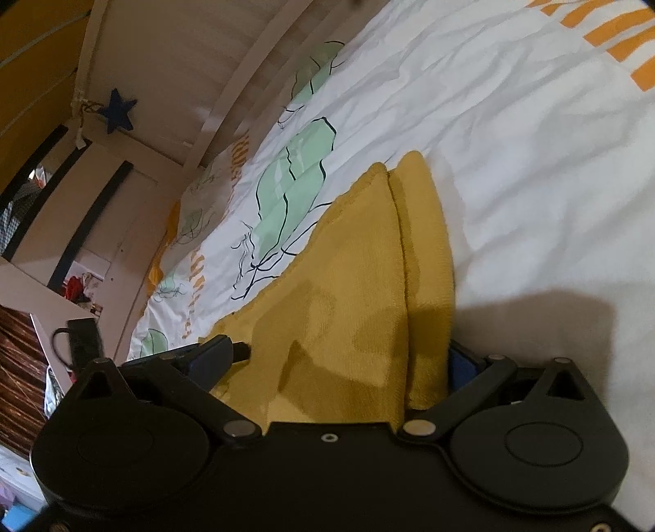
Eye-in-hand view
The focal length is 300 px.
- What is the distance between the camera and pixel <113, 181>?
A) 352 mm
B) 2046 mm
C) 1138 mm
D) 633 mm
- C)
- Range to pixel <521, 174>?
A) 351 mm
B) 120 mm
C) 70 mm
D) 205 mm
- B)
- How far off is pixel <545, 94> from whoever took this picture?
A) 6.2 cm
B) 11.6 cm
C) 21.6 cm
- B)
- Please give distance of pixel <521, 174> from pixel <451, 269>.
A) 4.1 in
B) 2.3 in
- B)
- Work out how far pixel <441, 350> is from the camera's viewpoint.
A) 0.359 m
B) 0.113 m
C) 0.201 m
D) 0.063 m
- B)
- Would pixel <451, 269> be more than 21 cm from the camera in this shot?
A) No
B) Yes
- A)
